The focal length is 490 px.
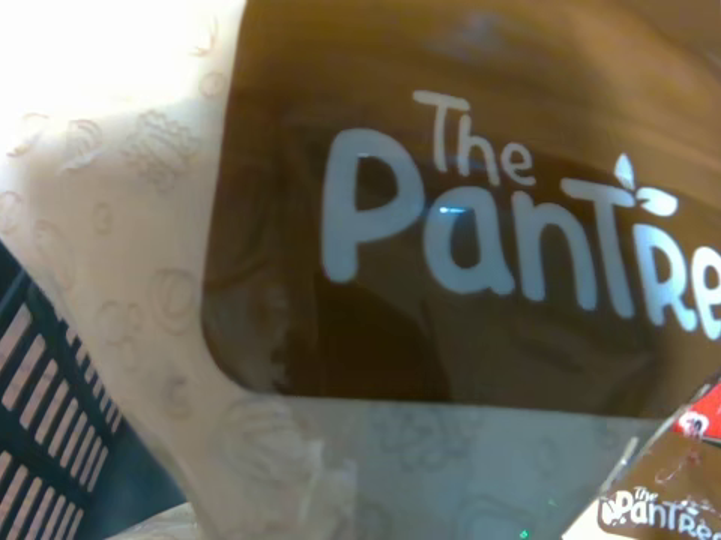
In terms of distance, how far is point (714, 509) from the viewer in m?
0.233

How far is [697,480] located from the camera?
23.7cm

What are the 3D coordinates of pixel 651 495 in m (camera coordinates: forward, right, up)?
(0.244, 0.149, -0.116)

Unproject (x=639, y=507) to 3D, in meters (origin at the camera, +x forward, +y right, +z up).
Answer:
(0.246, 0.144, -0.123)

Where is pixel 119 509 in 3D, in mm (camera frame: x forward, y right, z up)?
(299, -148, -147)

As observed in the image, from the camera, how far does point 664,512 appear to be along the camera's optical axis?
0.241m

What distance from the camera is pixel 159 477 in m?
0.320

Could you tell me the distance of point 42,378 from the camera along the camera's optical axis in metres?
0.182

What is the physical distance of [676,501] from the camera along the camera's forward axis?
0.787ft

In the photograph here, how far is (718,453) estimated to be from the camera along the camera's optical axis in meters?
0.234

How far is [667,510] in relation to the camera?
0.790 ft

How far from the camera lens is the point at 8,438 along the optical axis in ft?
0.554
